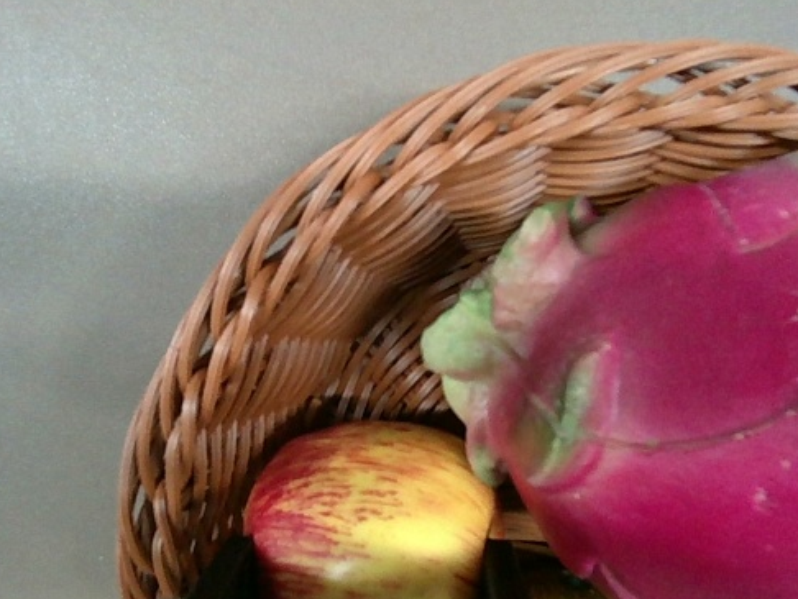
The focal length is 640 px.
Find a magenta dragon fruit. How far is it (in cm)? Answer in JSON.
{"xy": [731, 397], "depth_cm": 10.0}
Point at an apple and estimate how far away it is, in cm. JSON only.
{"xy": [370, 553], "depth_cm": 12.5}
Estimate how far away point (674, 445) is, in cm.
10.2
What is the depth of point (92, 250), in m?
0.194
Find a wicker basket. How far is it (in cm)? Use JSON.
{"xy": [304, 283], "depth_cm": 13.6}
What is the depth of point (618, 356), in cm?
10.6
